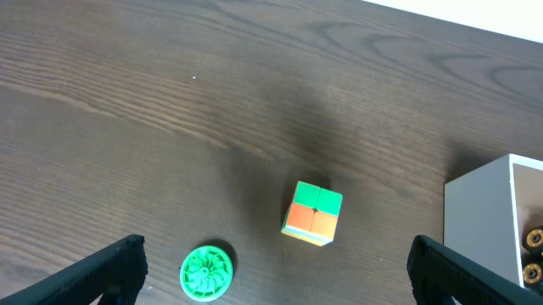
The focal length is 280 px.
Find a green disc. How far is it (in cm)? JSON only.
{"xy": [206, 272], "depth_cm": 27.2}
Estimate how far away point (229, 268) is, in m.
0.28
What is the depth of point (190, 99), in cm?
38.0
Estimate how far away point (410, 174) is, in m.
0.36
